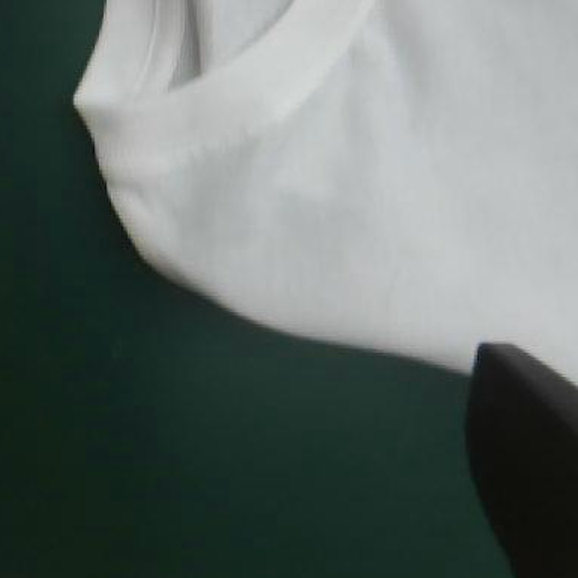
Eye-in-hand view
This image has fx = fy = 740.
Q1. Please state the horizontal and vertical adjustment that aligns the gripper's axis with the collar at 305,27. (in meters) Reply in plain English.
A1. In the tool frame, pointing the fingers straight at the collar at 305,27 calls for a shift of 0.026 meters to the right and 0.039 meters up.

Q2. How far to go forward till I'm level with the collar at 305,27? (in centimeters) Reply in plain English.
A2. Counting only the direction the gripper points, the collar at 305,27 is ahead of the jaw tips by 14.1 centimeters.

